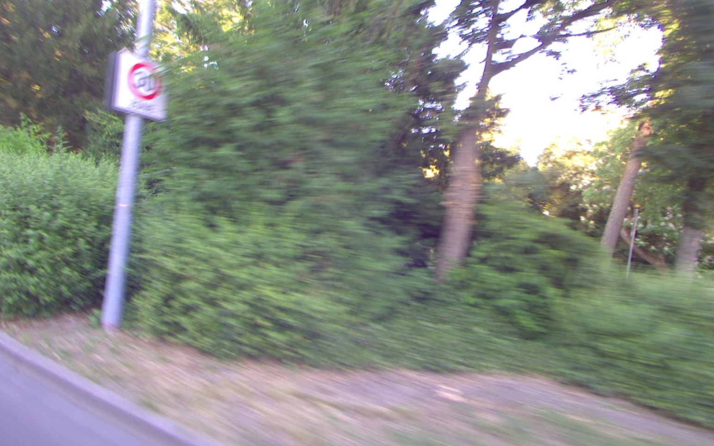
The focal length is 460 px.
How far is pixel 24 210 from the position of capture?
503cm

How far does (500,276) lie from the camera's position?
6281 millimetres

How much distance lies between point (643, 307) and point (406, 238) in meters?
2.80

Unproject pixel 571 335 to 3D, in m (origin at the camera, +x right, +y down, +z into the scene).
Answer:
(2.39, 1.21, 5.26)

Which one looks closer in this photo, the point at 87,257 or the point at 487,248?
the point at 87,257

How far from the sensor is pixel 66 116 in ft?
51.5

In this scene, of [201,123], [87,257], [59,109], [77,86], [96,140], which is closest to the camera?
[201,123]

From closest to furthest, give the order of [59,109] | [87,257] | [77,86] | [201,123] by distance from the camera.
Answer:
[201,123], [87,257], [59,109], [77,86]

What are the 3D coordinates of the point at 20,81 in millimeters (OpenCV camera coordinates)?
(-10122, -4117, 13216)

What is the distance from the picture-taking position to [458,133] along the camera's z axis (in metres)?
6.49

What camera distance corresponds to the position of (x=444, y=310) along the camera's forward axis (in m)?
5.88

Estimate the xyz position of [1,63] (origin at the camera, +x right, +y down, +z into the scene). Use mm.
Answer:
(-10333, -4469, 12721)

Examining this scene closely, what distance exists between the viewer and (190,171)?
5.07 metres

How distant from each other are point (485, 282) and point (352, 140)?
102 inches

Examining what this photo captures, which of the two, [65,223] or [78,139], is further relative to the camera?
[78,139]

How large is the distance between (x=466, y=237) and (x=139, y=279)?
4.81m

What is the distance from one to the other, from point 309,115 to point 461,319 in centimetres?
299

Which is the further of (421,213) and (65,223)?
(421,213)

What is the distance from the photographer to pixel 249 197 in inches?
196

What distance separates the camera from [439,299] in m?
6.21

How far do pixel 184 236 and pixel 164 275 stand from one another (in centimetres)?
46

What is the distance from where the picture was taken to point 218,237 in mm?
4866

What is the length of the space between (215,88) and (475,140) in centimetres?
360
